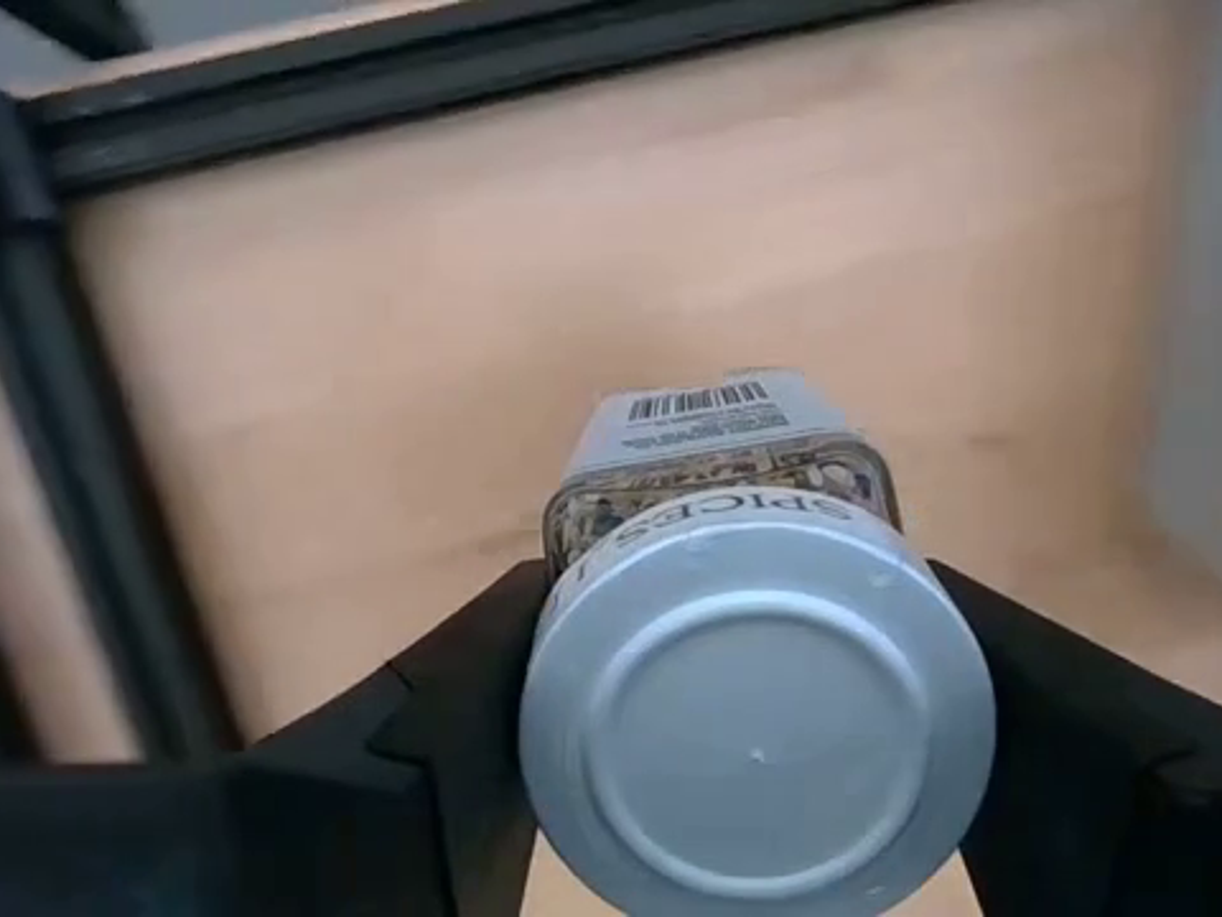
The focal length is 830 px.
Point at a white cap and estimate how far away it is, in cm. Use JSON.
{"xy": [757, 691], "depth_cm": 7.5}
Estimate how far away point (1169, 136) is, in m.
0.24
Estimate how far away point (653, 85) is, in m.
0.22
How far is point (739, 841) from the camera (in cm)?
7.7
